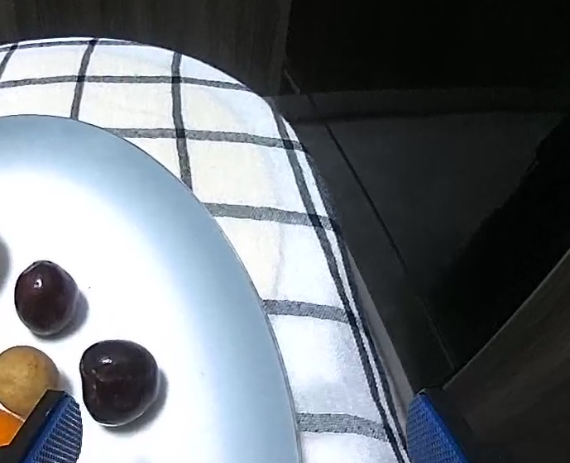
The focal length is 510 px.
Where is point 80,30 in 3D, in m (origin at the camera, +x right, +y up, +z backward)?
(-0.324, 0.331, -0.734)

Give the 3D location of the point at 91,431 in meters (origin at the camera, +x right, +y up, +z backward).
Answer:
(-0.070, -0.073, -0.167)

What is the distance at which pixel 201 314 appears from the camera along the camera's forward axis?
194mm

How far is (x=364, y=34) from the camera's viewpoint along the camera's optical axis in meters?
0.598

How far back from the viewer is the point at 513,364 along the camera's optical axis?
429 millimetres

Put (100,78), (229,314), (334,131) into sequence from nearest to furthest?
(229,314), (100,78), (334,131)

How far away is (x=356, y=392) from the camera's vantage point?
199 millimetres

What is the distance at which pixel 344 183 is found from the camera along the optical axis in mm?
739

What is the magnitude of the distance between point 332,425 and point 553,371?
0.285 meters

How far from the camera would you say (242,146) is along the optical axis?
0.280 metres

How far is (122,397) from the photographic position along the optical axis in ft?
0.518

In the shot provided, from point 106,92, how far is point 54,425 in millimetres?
249

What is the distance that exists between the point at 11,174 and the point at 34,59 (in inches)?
5.14

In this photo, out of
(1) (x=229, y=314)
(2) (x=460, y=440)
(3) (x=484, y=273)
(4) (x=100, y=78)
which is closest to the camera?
(2) (x=460, y=440)

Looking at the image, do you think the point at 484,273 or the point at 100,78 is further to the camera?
the point at 484,273

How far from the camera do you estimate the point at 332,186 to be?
2.568 ft

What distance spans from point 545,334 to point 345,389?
10.69 inches

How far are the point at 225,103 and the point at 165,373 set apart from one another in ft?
0.585

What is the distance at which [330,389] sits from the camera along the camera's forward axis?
0.196 metres

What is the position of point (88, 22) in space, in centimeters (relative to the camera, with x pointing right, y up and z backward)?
(-31.0, 34.1, -72.9)

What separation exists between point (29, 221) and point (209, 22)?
681 mm

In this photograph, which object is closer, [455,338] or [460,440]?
[460,440]

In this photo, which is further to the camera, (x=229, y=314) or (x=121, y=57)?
(x=121, y=57)
